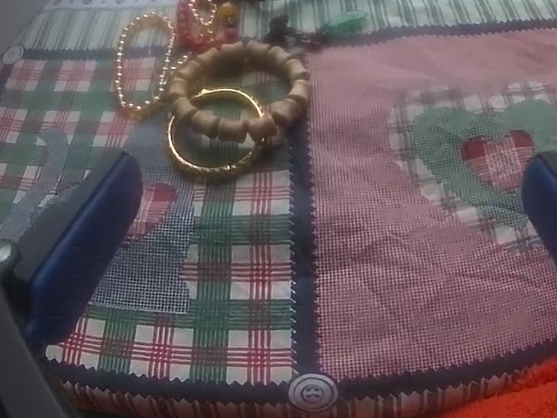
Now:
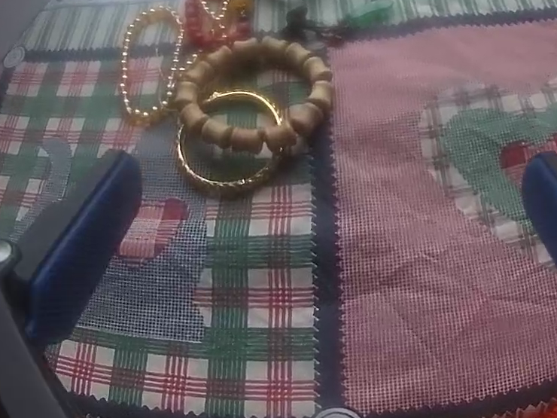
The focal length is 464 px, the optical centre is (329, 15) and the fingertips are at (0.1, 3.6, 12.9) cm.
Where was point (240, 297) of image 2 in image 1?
[224, 271]
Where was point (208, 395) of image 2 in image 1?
[192, 362]
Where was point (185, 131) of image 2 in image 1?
[175, 122]
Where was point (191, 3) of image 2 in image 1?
[182, 10]
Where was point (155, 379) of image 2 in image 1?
[143, 348]
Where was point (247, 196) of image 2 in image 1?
[231, 181]
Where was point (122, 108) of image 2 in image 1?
[116, 102]
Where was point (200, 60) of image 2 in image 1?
[190, 60]
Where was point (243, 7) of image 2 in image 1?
[230, 14]
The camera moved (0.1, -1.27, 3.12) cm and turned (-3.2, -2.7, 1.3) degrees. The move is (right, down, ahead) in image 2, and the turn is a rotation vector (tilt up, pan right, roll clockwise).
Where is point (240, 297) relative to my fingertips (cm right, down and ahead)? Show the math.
In image 1: (224, 271)
Lens distortion: too large to triangulate
Estimated depth ≈ 19.3 cm
Right of the camera ≈ -4.4 cm
Down from the camera ≈ 13.7 cm
Offset = (right, down, depth) − fingertips = (-4.4, 13.7, 19.3) − (0.1, 3.6, 12.9) = (-4.5, 10.1, 6.4) cm
Between the fingers? no
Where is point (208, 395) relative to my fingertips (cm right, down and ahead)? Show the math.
In image 1: (192, 362)
Lens distortion: too large to triangulate
Estimated depth ≈ 15.4 cm
Right of the camera ≈ -5.6 cm
Down from the camera ≈ 17.5 cm
Offset = (right, down, depth) − fingertips = (-5.6, 17.5, 15.4) − (0.1, 3.6, 12.9) = (-5.7, 13.9, 2.5) cm
Between the fingers? no
